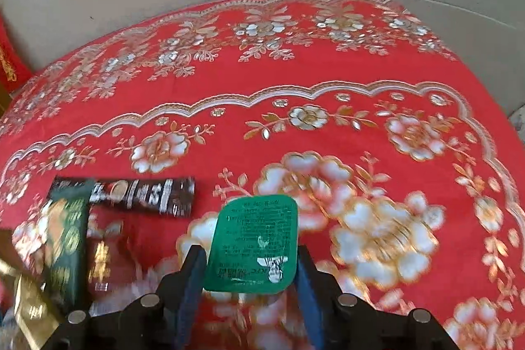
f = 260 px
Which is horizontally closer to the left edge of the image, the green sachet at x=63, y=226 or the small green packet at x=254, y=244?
The green sachet.

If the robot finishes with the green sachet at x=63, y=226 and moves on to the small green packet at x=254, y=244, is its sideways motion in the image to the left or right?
Right.

